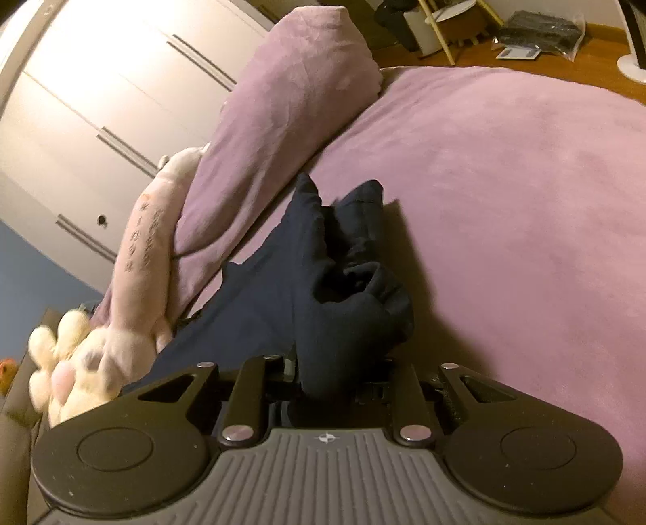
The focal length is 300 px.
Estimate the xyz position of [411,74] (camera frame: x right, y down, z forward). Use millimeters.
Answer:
(163, -383, 461)

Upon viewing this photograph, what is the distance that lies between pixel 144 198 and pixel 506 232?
717 mm

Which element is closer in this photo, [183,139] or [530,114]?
[530,114]

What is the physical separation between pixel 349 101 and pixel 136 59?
197.6 centimetres

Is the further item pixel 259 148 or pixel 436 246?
pixel 259 148

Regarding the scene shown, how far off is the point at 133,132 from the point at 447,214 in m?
2.240

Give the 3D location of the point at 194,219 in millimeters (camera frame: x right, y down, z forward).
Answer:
(-272, -115, 573)

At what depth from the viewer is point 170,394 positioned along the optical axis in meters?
0.073

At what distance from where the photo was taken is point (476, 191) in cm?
22.9

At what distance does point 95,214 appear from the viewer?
183.0cm

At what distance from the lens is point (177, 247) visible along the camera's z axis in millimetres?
614

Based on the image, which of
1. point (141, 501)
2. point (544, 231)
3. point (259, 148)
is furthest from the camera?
point (259, 148)

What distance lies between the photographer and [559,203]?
0.162 m

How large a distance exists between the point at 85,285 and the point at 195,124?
1.743 meters

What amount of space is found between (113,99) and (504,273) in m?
2.387

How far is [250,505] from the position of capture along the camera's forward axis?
3.7cm

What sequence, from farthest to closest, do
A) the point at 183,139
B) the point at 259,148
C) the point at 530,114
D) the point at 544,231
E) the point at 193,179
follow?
1. the point at 183,139
2. the point at 193,179
3. the point at 259,148
4. the point at 530,114
5. the point at 544,231

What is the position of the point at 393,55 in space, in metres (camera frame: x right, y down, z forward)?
(0.605, -1.966, 2.103)

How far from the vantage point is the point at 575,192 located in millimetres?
154

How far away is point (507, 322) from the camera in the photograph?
0.523 ft

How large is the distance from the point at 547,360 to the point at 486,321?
0.051m

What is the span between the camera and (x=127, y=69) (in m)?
1.355

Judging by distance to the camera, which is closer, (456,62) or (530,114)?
(530,114)
